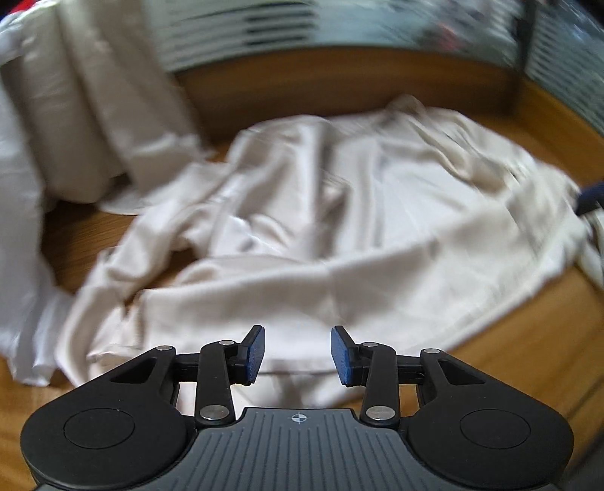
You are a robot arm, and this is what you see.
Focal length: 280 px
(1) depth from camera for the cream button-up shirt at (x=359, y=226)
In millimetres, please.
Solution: Approximately 245 mm
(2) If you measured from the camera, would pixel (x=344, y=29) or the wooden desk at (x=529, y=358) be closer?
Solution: The wooden desk at (x=529, y=358)
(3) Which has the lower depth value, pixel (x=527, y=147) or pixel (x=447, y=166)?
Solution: Pixel (x=447, y=166)
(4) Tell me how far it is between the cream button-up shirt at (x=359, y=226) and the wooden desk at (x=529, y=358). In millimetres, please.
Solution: Approximately 194 mm
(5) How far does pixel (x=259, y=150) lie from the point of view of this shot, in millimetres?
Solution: Approximately 294 mm
